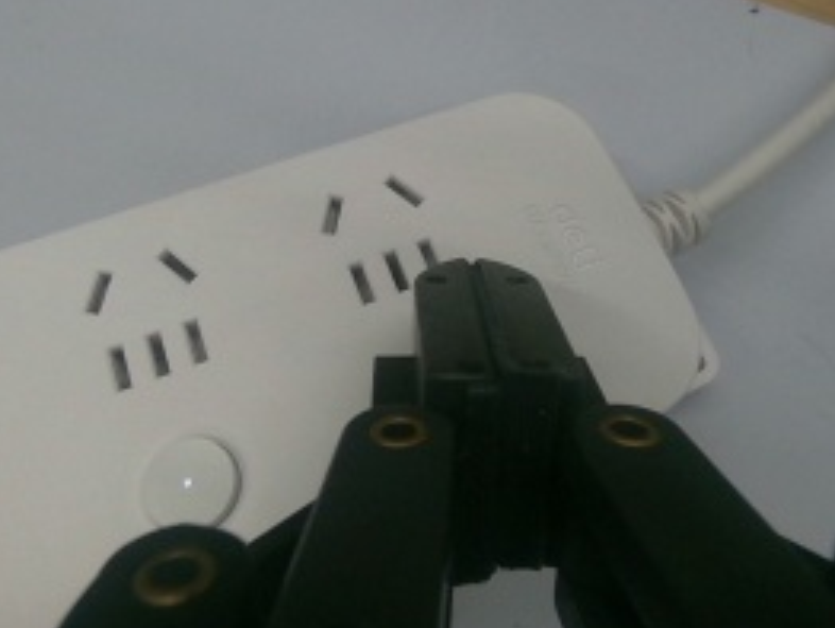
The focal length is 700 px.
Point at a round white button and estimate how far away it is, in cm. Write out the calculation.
Position in the image: (189, 479)
Edge pixels: (145, 481), (240, 481)
Size in pixels = 240 - 145 = 95 px
Real size ≈ 1.5 cm
Depth = focal length * real size / size in pixels = 700 * 1.5 / 95 = 11.1 cm
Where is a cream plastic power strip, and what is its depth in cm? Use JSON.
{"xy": [97, 387], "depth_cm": 11.6}
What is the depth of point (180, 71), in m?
0.18
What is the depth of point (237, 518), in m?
0.11
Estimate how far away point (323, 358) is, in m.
0.12
